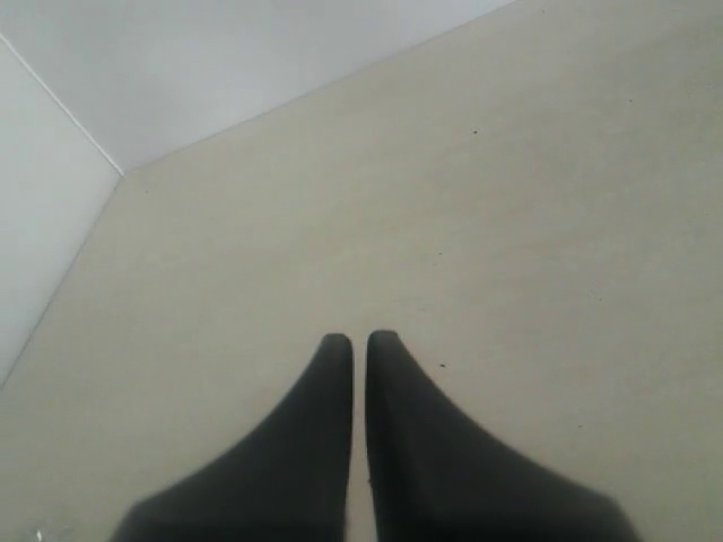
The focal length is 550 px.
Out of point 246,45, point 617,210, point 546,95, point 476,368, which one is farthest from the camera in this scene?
point 246,45

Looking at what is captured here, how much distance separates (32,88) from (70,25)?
0.317 ft

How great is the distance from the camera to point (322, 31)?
0.64 metres

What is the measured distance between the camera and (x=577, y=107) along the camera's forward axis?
0.43 metres

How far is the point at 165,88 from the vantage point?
27.22 inches

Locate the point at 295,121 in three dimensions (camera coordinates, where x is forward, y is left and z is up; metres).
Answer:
(0.654, 0.075, 0.146)

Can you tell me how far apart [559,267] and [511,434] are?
0.11m

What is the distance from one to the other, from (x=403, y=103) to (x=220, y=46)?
9.49 inches

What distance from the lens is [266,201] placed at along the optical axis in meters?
0.55

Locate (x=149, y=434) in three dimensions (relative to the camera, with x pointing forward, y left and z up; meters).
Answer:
(0.382, 0.143, -0.128)

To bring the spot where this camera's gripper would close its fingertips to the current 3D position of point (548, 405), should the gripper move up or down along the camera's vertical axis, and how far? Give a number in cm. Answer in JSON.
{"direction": "down", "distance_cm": 4.6}

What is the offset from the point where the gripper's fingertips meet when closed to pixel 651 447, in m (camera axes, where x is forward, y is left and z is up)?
(0.121, -0.123, -0.054)

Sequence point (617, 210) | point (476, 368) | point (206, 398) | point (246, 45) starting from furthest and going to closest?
point (246, 45)
point (206, 398)
point (617, 210)
point (476, 368)

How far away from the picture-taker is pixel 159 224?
24.08 inches

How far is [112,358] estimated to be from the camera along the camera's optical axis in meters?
0.47

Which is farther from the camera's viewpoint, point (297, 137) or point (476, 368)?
point (297, 137)

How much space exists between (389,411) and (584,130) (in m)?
0.38

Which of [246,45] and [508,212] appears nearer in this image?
[508,212]

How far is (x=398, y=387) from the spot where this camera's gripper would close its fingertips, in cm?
3.1

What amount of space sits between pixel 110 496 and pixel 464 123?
388 millimetres

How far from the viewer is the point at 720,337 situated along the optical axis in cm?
26.0

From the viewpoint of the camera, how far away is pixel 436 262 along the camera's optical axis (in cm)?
37.9

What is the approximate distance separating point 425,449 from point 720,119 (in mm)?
378

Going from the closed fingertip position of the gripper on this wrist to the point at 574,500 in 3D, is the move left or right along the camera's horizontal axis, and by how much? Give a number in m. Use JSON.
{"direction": "right", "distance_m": 0.020}

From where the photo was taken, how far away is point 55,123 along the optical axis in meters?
0.69

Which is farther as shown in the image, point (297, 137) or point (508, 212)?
point (297, 137)

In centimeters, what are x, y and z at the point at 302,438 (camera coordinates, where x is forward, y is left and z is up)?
(7.4, 0.8, -2.6)
